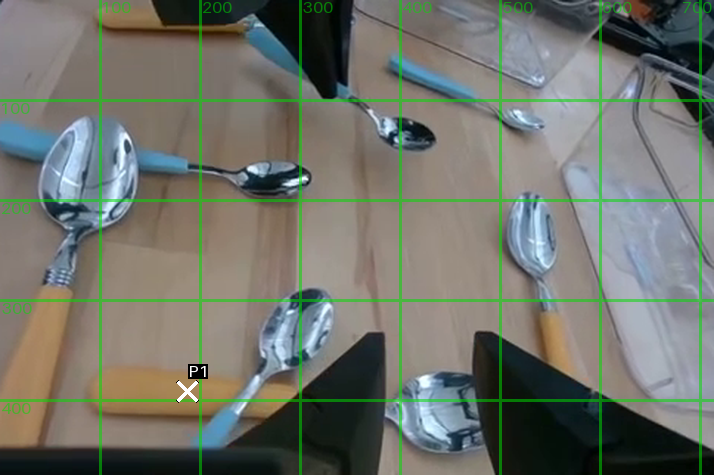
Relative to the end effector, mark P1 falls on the left.
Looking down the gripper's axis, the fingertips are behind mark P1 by 71 millimetres.
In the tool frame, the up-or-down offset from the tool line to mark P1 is 64 millimetres down.
